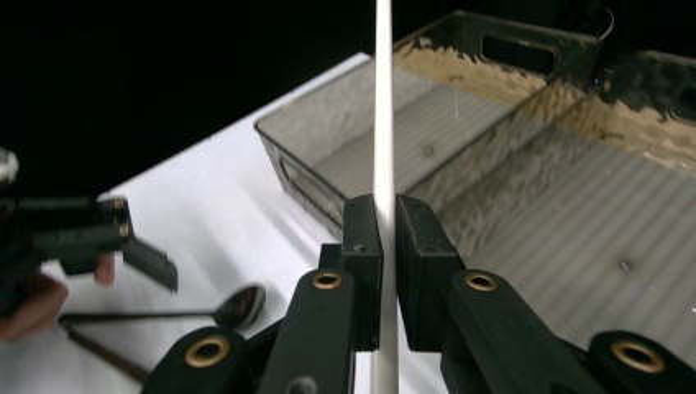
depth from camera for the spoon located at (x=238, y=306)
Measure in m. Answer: around 0.258 m
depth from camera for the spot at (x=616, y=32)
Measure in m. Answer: around 1.288 m
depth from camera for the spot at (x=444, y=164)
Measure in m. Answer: around 0.223 m
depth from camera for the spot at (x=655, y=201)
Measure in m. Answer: around 0.262 m
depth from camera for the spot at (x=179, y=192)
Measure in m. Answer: around 0.378 m
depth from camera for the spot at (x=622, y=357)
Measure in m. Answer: around 0.051 m
